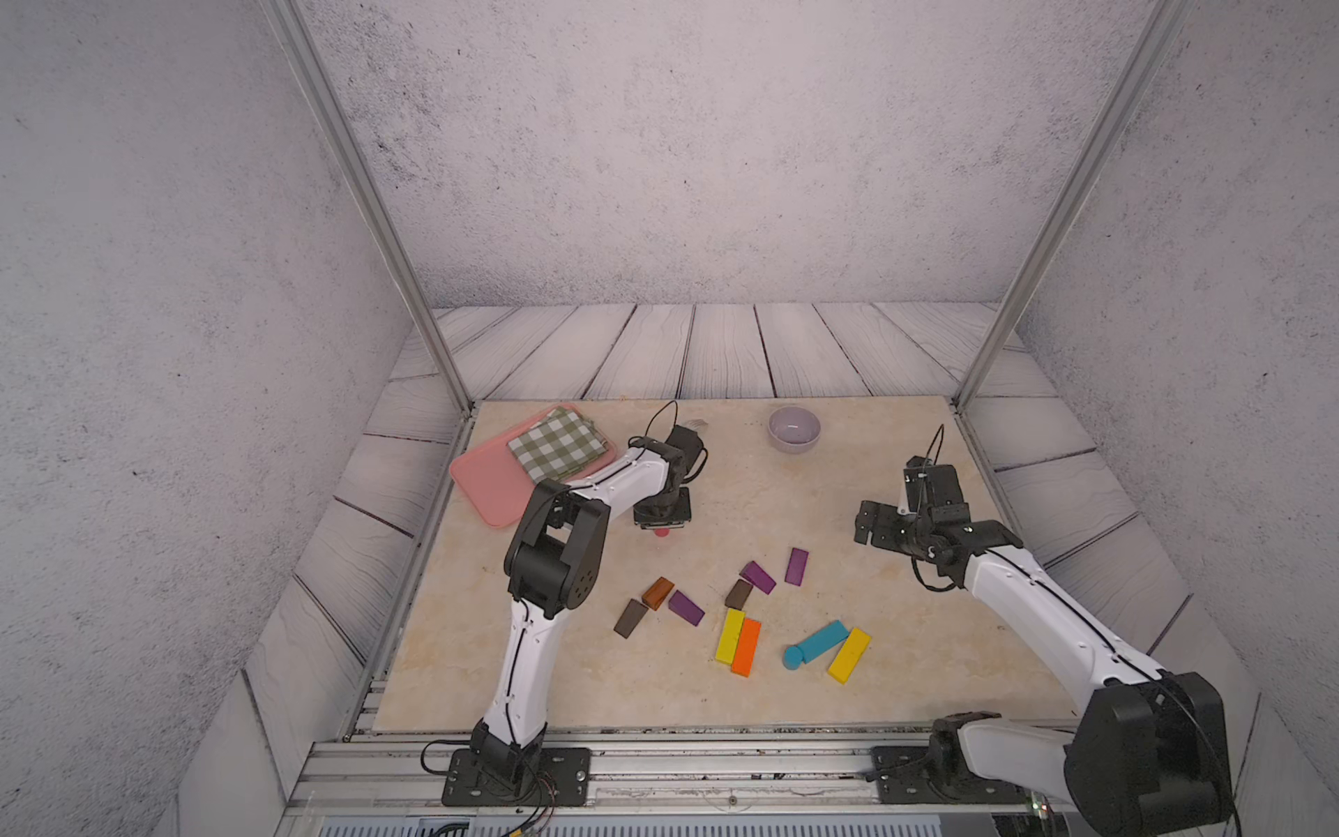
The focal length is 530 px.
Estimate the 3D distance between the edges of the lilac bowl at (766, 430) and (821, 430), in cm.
11.7
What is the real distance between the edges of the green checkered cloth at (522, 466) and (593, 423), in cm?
17.9
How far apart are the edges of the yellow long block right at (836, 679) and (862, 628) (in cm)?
9.2
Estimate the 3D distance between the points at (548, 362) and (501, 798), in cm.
82.1
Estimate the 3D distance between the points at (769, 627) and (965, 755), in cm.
33.0
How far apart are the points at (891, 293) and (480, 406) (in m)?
0.950
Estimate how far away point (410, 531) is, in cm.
104.2
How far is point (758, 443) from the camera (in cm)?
116.6
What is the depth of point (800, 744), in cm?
78.3
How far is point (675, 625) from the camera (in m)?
0.898
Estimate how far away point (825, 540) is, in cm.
99.2
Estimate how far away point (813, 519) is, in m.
1.048
